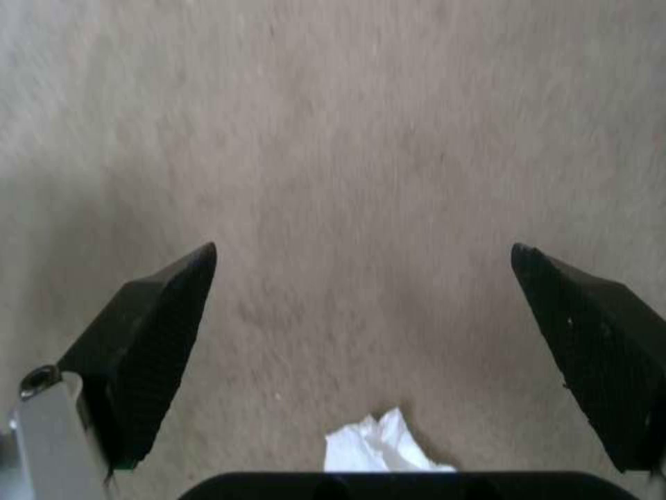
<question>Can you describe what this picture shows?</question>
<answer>Two black gripper fingers reach in from the left and right over a plain greyish-brown surface, with a crumpled white tissue-like piece at the bottom edge.</answer>
<question>For the tissue near column 380, row 445 and the point at column 100, row 276, whose distance to the camera is larger?</question>
<answer>The point at column 100, row 276.</answer>
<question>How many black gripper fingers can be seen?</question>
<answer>There are two black gripper fingers.</answer>
<question>The point at column 46, row 174: less than 6 inches from camera? (Y/N)</question>
<answer>N.</answer>
<question>Next, the distance between the point at column 344, row 191 and the point at column 100, row 276. Answer in inches.</question>
<answer>Approximately 10.0 inches.</answer>
<question>The point at column 372, row 205 is how far from the tissue near column 380, row 445? Answer in inches.</question>
<answer>Approximately 5.5 inches.</answer>
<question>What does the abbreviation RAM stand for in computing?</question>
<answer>Random-access memory.</answer>
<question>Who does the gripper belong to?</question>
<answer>I can't tell from the photo.</answer>
